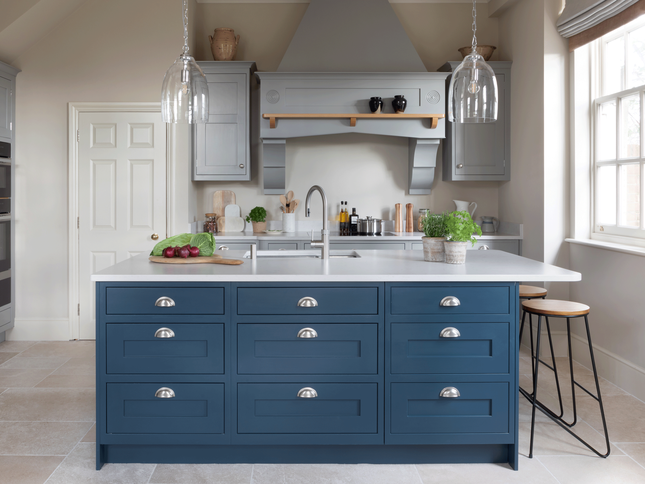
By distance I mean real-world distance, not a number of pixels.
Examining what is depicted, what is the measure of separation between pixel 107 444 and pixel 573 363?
11.0 feet

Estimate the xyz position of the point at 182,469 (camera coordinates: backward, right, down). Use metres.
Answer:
(-2.42, -0.65, 1.04)

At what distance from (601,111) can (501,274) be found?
2281 millimetres

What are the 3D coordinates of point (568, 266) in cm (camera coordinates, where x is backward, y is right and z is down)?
(-426, 191, 19)

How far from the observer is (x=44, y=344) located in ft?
14.7

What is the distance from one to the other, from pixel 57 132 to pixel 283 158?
199cm

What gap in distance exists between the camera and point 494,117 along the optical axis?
2244 mm

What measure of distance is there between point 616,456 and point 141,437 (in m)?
2.24

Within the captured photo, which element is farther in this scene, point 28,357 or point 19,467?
point 28,357

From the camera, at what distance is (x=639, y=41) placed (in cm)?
355

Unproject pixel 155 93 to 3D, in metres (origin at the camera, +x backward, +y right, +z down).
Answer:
(-4.54, -1.44, -1.28)

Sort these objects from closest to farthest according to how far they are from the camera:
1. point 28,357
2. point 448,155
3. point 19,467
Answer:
1. point 19,467
2. point 28,357
3. point 448,155

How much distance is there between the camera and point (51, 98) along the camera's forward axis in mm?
4533

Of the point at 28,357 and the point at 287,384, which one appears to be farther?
the point at 28,357

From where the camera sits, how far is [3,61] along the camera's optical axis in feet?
14.3

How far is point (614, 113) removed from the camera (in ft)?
12.6

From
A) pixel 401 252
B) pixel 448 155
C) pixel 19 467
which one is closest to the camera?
pixel 19 467

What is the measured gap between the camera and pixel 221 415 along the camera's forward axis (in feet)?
7.88

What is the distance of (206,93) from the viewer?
2261 millimetres

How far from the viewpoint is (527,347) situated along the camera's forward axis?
457cm

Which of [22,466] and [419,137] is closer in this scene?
[22,466]

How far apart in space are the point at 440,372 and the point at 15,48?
425 cm

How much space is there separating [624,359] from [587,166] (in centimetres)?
145
